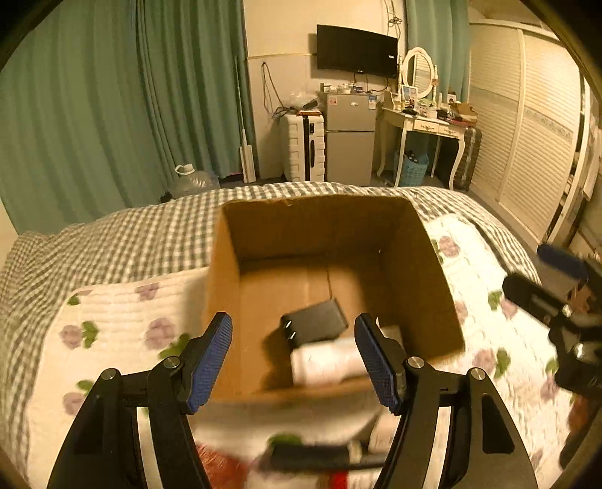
Operator: Any grey-and-white checked cover in view? (yes/no)
Robot: yes
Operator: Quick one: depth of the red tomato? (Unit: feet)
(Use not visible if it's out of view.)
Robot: not visible
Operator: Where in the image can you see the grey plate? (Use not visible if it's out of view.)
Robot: not visible
Operator: Find the depth of the small grey fridge. (Unit: feet)
(Use not visible if it's out of view.)
Robot: 5.1 feet
